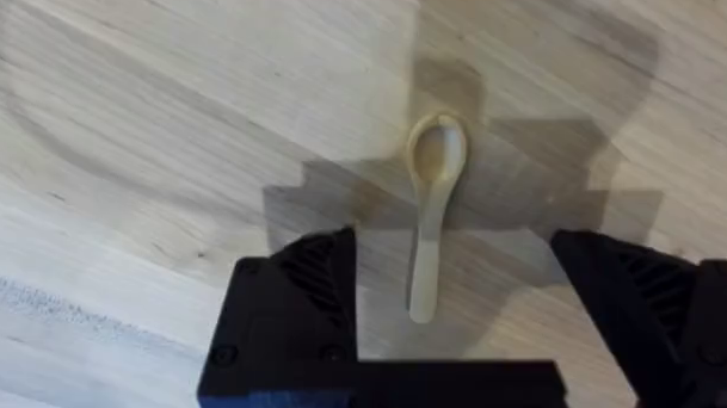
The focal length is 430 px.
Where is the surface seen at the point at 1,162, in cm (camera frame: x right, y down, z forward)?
(-15.5, -1.8, 18.4)

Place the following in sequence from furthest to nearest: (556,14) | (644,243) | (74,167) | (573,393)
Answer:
(573,393) → (644,243) → (74,167) → (556,14)

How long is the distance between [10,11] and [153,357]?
0.179m

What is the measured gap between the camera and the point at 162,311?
0.743 feet

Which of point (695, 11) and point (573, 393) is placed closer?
point (695, 11)

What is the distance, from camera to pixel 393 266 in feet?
0.705

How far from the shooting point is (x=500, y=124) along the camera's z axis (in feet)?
0.593

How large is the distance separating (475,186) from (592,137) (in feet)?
0.169

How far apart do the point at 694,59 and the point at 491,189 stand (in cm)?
8.9

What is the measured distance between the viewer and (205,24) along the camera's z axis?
0.524 ft

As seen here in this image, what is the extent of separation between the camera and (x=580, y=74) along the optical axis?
172 millimetres

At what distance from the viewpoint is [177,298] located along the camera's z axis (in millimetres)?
222

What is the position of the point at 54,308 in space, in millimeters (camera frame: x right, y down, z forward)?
(-161, 54, 224)

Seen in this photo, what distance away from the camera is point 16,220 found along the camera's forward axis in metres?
0.198

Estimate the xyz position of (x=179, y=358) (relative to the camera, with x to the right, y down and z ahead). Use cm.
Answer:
(-10.4, 8.7, 24.4)

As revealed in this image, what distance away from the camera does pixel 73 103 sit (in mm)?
172

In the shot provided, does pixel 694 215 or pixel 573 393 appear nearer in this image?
pixel 694 215

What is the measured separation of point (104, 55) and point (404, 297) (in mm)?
170

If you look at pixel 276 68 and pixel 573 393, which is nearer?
pixel 276 68

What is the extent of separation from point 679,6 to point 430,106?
95 mm

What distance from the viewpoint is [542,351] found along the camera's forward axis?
24.5 cm

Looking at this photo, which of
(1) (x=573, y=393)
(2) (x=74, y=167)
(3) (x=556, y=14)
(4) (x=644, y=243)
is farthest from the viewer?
(1) (x=573, y=393)

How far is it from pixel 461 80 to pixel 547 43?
1.33 inches
